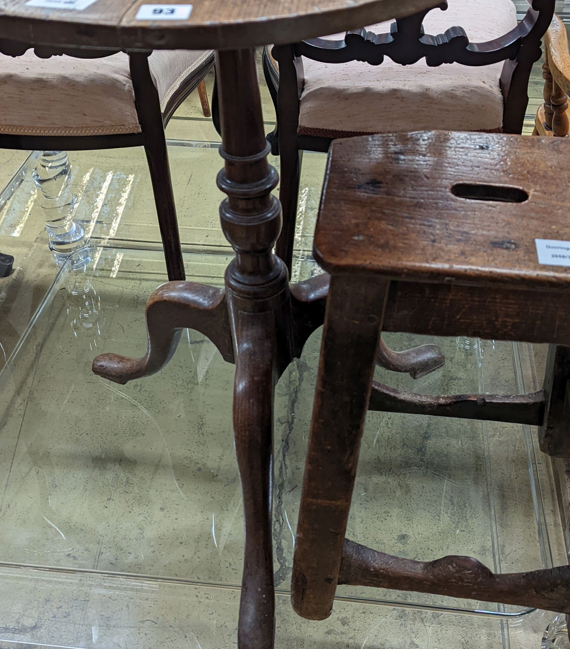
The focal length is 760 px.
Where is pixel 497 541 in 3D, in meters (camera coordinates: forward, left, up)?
(1.21, -0.34, -0.34)

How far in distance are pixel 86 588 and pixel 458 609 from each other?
1.85ft

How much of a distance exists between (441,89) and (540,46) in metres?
0.21

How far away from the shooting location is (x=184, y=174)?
209cm

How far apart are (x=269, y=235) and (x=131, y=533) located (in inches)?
21.3

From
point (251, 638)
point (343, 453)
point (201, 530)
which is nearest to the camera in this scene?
point (343, 453)

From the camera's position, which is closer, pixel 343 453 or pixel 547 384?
pixel 343 453

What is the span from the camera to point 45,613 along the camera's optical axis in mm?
1179

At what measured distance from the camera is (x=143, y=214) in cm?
190

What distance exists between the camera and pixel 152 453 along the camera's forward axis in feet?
4.50

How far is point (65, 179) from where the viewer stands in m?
1.87

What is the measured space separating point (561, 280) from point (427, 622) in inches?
25.8

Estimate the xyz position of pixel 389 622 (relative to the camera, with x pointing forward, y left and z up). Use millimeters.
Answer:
(1147, -157, -442)

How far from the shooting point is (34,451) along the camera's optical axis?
1.39m

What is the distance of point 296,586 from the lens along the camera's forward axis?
0.97 metres

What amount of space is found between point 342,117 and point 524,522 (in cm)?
74

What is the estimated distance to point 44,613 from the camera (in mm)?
1178

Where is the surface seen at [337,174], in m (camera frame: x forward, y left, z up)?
(0.87, -0.06, 0.17)

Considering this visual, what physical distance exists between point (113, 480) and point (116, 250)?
2.13 feet

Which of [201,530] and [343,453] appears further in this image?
[201,530]

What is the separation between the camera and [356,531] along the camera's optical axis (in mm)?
1221

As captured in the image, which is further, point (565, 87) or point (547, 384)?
point (565, 87)

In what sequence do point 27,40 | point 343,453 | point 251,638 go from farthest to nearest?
1. point 251,638
2. point 343,453
3. point 27,40
